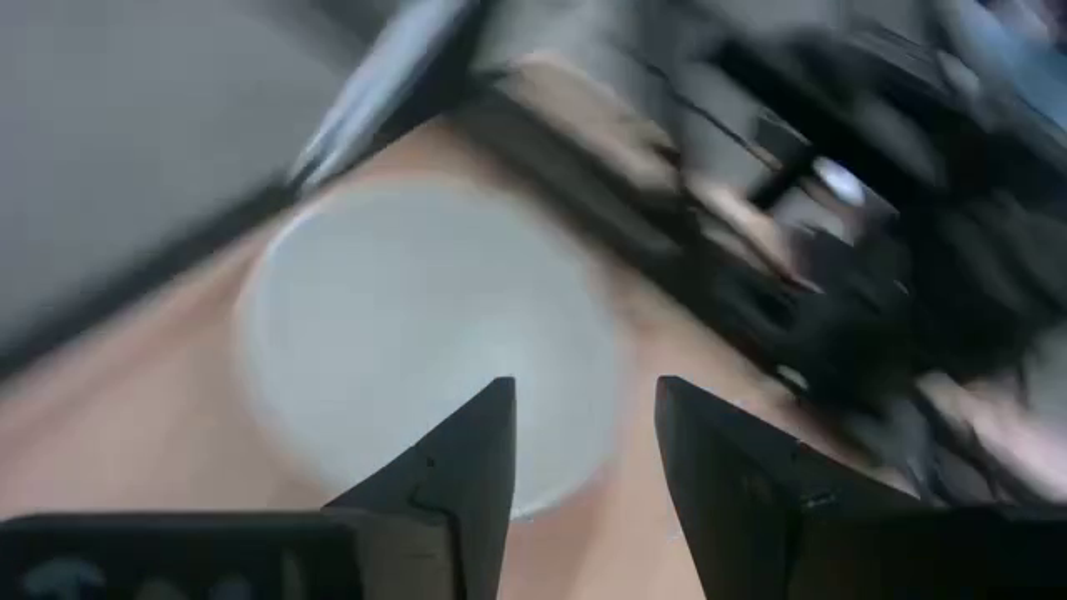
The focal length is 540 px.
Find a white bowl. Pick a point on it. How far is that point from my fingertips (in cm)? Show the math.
Where the fingertips would meet: at (588, 396), depth ≈ 10.9 cm
White bowl: at (420, 294), depth ≈ 26.4 cm
Forward = object depth - fingertip depth = 26.4 - 10.9 = 15.5 cm
Right of the fingertips ≈ -6.6 cm
Down from the fingertips ≈ -2.3 cm
Distance = √(forward² + right² + down²) = √(15.5² + (-6.6)² + (-2.3)²) = 17.0 cm
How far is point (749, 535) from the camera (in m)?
0.069
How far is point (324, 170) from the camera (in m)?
0.311
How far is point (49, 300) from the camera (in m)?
0.215
